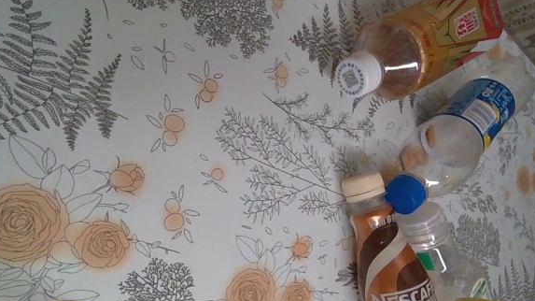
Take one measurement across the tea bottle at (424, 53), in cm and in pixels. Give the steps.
Real size ≈ 5.9 cm
Endpoints: (405, 8), (436, 78)
Size in pixels = √((436 − 405)² + (78 − 8)²) = 77 px
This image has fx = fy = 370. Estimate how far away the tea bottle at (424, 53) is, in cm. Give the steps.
Depth = focal length × real size ÷ size in pixels = 370 × 5.9 ÷ 77 = 28.4 cm
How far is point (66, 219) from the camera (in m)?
0.194
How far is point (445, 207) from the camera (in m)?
0.388
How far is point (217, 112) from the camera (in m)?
0.244
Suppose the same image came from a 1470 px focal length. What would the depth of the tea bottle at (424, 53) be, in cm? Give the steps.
Depth = focal length × real size ÷ size in pixels = 1470 × 5.9 ÷ 77 = 112.6 cm
